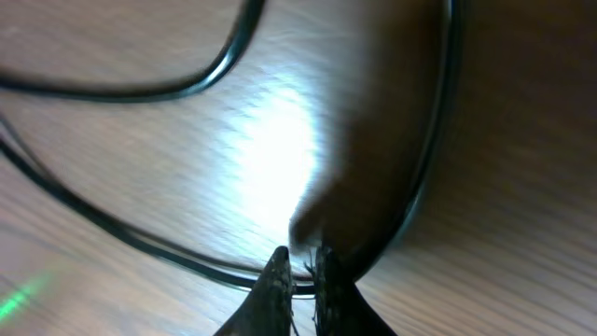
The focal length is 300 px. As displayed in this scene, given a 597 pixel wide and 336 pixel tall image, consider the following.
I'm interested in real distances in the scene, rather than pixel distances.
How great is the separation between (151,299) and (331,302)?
0.362ft

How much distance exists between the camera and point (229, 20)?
0.242ft

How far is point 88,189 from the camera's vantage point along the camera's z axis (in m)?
0.118

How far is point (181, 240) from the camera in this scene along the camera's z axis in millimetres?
116

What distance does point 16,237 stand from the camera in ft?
0.494

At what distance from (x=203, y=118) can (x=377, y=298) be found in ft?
0.265

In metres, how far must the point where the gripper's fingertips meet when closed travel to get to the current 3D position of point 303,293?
0.017

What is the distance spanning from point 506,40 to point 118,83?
0.331 ft

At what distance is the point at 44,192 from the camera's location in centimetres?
12.7

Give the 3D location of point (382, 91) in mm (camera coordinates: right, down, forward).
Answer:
(21, -18, 71)

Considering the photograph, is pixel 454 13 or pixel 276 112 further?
pixel 276 112

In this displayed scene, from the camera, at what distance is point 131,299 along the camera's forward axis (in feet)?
0.481

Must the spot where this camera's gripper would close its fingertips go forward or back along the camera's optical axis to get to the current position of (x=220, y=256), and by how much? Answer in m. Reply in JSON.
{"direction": "forward", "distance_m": 0.019}

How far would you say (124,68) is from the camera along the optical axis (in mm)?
88

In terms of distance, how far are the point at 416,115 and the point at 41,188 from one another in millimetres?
147

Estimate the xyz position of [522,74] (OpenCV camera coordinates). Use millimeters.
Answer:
(47, -19, 62)

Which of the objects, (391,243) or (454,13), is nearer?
(454,13)

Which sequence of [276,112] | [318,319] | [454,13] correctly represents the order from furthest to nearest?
[318,319], [276,112], [454,13]

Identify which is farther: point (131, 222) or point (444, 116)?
point (131, 222)

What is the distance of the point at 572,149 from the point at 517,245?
28 mm

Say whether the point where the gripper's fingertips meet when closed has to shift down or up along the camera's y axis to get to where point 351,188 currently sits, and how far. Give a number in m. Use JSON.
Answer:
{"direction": "up", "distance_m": 0.029}

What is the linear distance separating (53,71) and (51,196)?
2.30 inches

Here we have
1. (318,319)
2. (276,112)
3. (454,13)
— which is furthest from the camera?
(318,319)

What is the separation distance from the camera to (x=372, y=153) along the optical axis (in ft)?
0.259

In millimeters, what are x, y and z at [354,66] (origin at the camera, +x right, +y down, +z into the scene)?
(14, -23, 71)

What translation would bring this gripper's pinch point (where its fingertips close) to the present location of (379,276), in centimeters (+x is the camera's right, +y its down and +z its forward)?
(2.7, 0.1, 0.2)

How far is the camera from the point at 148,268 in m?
0.130
